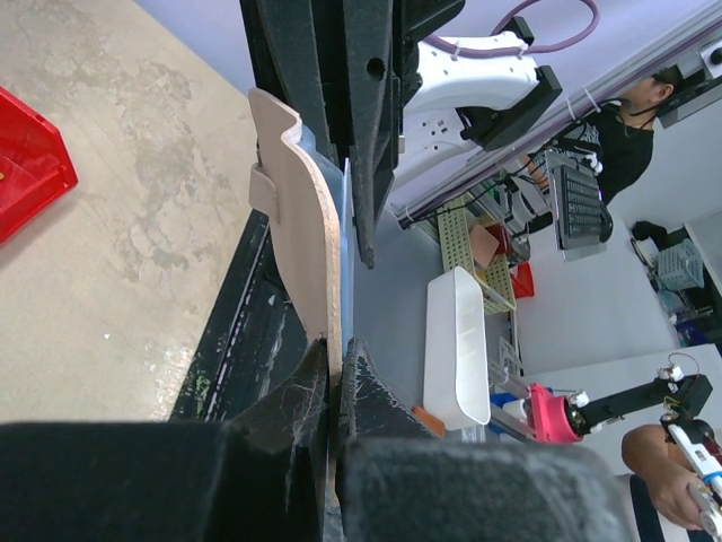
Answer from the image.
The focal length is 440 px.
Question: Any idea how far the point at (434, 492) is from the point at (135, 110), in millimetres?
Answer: 721

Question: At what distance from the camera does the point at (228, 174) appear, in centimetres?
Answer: 70.0

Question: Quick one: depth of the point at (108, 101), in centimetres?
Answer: 59.2

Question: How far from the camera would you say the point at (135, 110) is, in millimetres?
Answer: 618

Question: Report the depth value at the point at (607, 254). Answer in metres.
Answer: 2.933

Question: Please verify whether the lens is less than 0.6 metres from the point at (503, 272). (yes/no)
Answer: No

